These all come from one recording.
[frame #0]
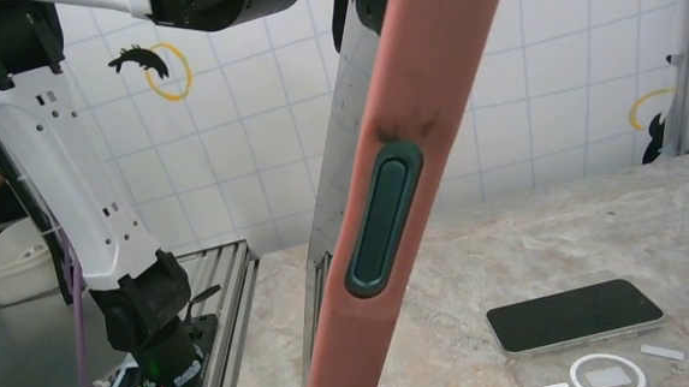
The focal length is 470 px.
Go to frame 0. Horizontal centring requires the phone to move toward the left.
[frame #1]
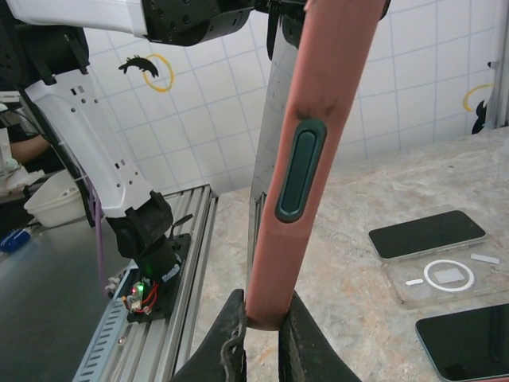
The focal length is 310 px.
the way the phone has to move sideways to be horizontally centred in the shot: left.
